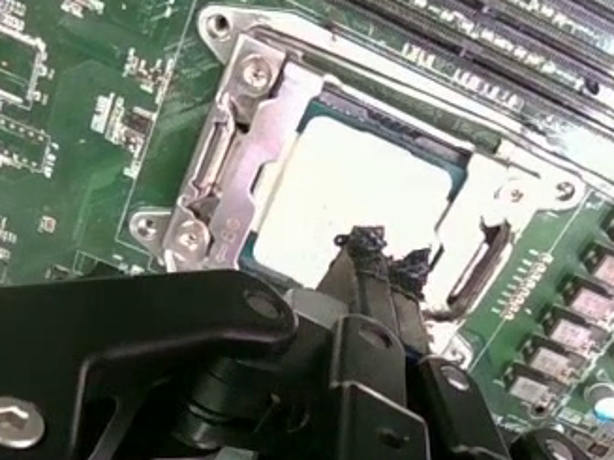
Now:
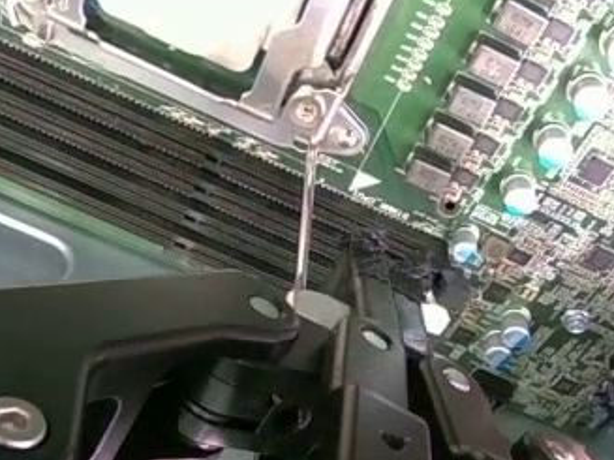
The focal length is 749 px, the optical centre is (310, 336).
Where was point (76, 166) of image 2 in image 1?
hidden
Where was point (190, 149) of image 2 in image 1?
hidden
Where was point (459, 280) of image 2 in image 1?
out of view
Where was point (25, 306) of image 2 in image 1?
on the gripper
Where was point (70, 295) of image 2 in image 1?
on the gripper
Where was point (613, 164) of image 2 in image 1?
out of view
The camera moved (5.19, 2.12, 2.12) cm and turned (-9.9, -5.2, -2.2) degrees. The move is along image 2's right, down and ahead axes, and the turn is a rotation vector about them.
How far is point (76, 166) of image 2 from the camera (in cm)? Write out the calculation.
Same point in image 1: hidden, so can't triangulate
Depth ≈ 20.4 cm
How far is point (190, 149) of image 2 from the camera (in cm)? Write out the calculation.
Same point in image 1: hidden, so can't triangulate
Depth ≈ 19.6 cm
